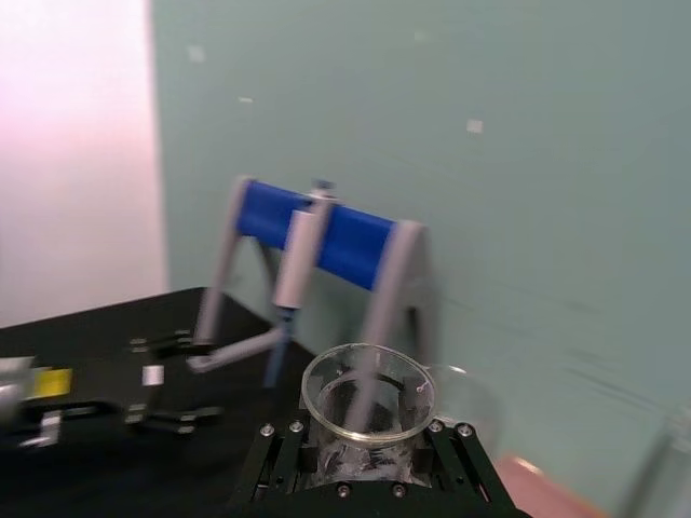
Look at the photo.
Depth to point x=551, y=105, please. About 35.5 cm.
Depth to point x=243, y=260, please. About 79.7 cm.
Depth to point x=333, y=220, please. About 44.2 cm.
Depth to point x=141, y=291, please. About 108.7 cm.
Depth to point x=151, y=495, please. About 40.3 cm.
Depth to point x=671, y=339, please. About 32.1 cm.
